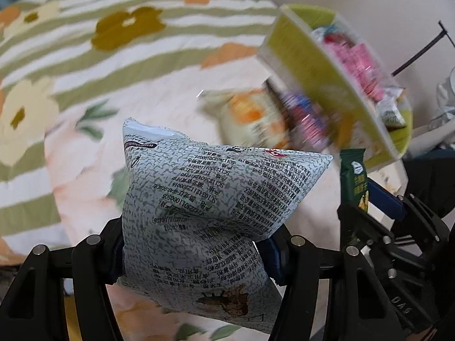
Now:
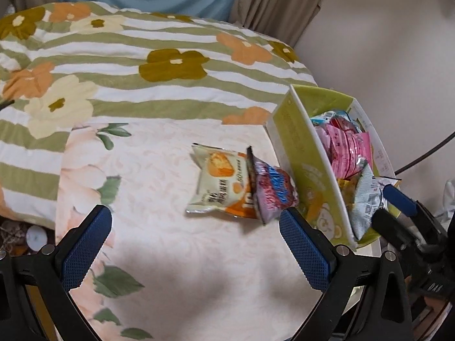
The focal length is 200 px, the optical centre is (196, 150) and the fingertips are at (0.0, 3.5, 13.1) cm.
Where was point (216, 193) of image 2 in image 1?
[256, 143]
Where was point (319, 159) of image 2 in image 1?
[340, 77]
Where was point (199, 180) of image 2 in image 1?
[225, 136]
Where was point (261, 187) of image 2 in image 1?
[299, 119]
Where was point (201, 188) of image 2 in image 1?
[236, 144]
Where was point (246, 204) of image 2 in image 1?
[287, 143]
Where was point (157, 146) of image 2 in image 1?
[156, 113]
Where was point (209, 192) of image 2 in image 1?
[249, 144]
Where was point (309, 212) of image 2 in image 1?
[340, 134]
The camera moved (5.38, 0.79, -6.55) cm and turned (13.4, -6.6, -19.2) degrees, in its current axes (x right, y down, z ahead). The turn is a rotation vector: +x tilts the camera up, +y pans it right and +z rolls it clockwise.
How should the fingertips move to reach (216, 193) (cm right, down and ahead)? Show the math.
Same point in image 1: (256, 143)
Lens distortion: small
Corrected for the turn = (256, 143) rotated by (-13.4, 6.6, 19.2) degrees = (275, 216)
Disparity in x = 275 - 216 = 59 px
Pixels from centre = 275 - 196 = 79 px
Depth = (focal length * move right - pixels from centre * move ahead) / disparity = (200 * 5.38 - 79 * (-6.55)) / 59 = (1076 - (-517.45)) / 59 = 1593.45 / 59 = 27.0 cm
Right of the camera = (x - centre x) * depth / focal length = (216 - 196) * 27.0 / 200 = 2.7 cm
Down from the camera = (y - centre y) * depth / focal length = (193 - 150) * 27.0 / 200 = 5.8 cm
From the fingertips = (right, down, depth) - fingertips = (2.7, 5.8, 27.0) - (0.0, 3.5, 13.1) = (2.7, 2.3, 13.9) cm
Between the fingers? no
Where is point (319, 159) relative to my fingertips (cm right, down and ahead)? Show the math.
Same point in image 1: (340, 77)
Lens distortion: too large to triangulate
Estimated depth: about 26.4 cm
Right of the camera: about 18.7 cm
Down from the camera: about 1.4 cm
From the fingertips = (right, down, depth) - fingertips = (18.7, 1.4, 26.4) - (0.0, 3.5, 13.1) = (18.7, -2.1, 13.3) cm
Between the fingers? no
